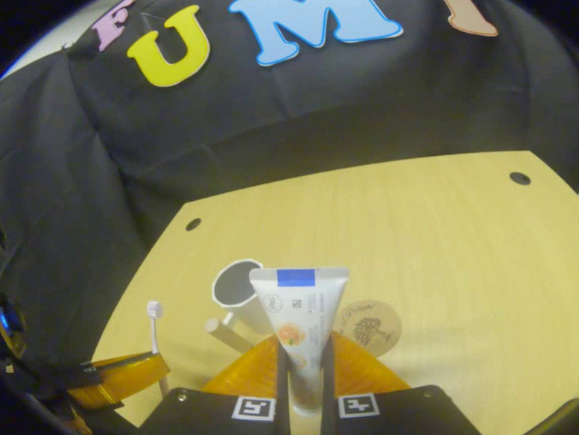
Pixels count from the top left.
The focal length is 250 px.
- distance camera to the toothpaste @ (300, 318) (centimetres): 10
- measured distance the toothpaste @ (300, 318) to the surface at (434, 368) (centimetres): 22
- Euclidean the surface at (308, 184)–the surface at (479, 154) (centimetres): 49
